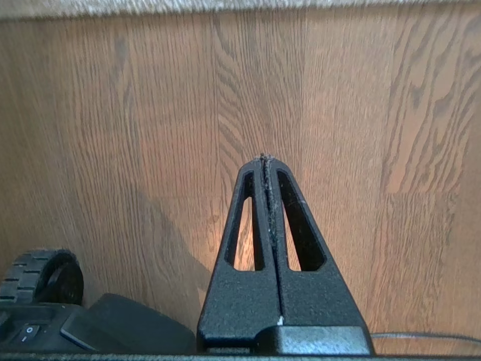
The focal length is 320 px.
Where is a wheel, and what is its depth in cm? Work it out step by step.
Location: (43, 276)
Endpoints: (5, 275), (82, 277)
Size in the image = √((82 − 5)² + (277 − 275)²) = 77 px
Actual size ≈ 11.2 cm
Distance from the camera = focal length × actual size / size in the image = 320 × 11.2 / 77 = 46.5 cm
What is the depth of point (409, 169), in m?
0.48
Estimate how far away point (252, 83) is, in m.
0.46
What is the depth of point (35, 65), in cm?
46.4
